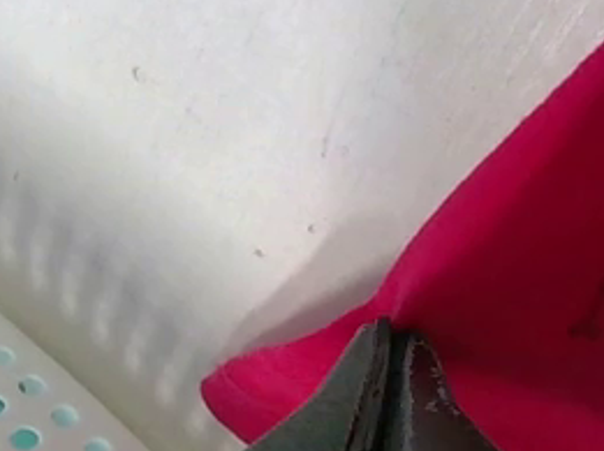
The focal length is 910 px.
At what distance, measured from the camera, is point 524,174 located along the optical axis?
0.133 metres

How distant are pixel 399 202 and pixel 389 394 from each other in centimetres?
5.8

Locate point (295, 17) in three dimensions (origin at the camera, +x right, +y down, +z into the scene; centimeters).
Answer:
(-0.1, -3.7, 16.2)

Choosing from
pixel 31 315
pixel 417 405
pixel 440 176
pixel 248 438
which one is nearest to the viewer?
pixel 417 405

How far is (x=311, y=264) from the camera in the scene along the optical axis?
0.181m

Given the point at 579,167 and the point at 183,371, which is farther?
the point at 183,371

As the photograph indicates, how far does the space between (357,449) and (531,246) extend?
5.5cm

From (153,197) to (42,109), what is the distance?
3.4cm

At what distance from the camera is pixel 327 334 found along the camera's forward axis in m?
0.185

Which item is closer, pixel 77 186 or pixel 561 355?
pixel 561 355

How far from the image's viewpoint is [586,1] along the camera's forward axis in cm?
13.0

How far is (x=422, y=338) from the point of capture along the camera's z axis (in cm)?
13.5

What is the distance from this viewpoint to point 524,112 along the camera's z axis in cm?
14.2

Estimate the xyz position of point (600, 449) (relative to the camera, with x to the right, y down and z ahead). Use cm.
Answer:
(4.9, 3.7, 14.4)

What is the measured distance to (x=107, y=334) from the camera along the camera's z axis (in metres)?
0.229

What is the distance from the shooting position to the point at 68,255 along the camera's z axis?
227 mm

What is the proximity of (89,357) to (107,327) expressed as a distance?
14 millimetres

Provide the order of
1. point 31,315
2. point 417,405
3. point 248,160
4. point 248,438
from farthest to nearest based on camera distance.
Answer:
point 31,315, point 248,438, point 248,160, point 417,405

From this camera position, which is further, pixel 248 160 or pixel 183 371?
pixel 183 371

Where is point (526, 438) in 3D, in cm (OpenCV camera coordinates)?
(3.8, 3.6, 15.0)

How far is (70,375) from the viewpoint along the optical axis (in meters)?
0.233

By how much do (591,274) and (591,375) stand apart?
0.018 metres

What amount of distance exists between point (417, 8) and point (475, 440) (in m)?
0.078
